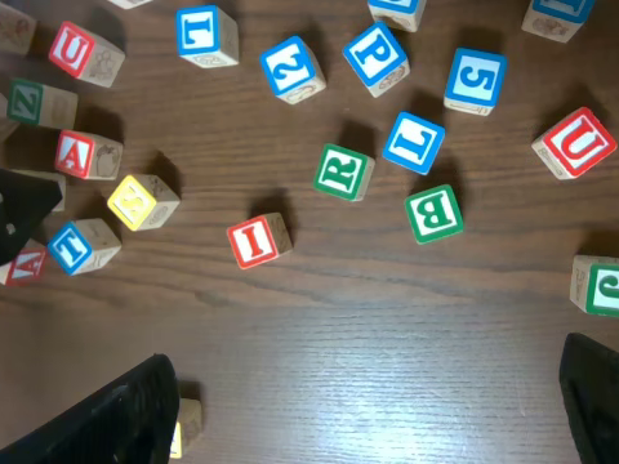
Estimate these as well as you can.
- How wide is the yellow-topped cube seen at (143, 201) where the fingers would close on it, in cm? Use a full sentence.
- The true width of the yellow-topped cube seen at (143, 201) is 4.0 cm.
